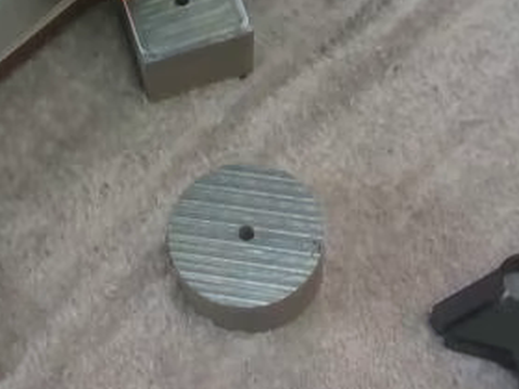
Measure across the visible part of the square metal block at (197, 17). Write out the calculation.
Physical size: about 3.9 cm
Endpoints: (131, 36), (242, 5)
Size in the image = sqrt((242 - 131)^2 + (36 - 5)^2) = 115 px
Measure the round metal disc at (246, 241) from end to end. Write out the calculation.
Physical size: about 5.3 cm
Endpoints: (246, 167), (246, 330)
Size in the image = 330 - 167 = 163 px
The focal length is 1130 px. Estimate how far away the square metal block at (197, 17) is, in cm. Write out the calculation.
Distance = focal length * physical size / size in the image = 1130 * 3.9 / 115 = 38.3 cm
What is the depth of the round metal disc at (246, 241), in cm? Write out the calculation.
Distance = focal length * physical size / size in the image = 1130 * 5.3 / 163 = 36.7 cm
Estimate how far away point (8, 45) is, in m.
0.397
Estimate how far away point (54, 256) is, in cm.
39.2
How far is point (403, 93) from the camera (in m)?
0.398
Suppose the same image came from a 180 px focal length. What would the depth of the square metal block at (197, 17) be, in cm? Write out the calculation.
Distance = focal length * physical size / size in the image = 180 * 3.9 / 115 = 6.1 cm
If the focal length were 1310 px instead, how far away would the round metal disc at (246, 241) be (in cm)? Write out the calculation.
Distance = focal length * physical size / size in the image = 1310 * 5.3 / 163 = 42.6 cm
